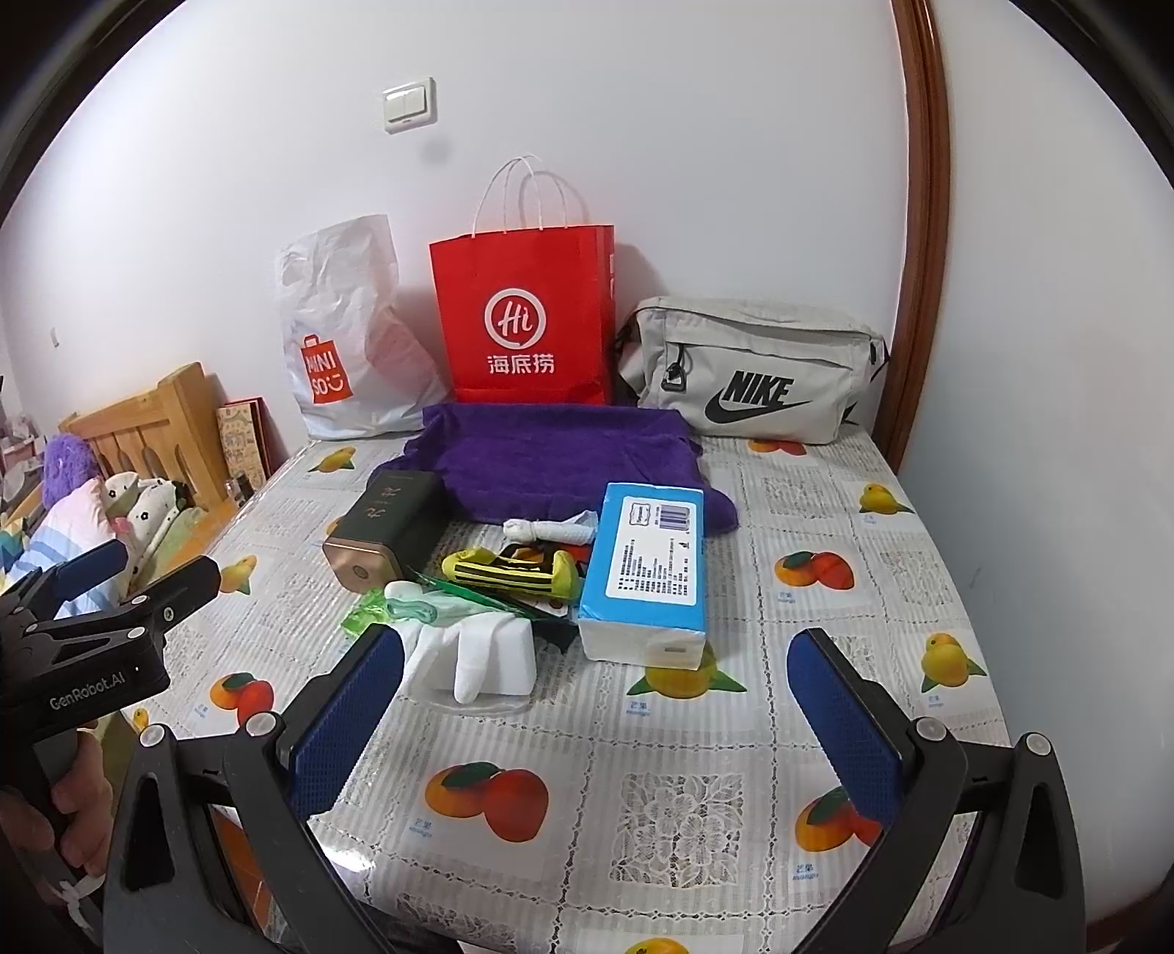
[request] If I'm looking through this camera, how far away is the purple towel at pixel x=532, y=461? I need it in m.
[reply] The depth is 0.56 meters.
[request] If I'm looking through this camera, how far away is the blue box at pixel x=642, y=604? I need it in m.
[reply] The depth is 0.31 meters.
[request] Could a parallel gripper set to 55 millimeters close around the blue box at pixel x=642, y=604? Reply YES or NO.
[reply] NO
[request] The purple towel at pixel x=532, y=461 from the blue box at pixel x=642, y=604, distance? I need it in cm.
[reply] About 30 centimeters.
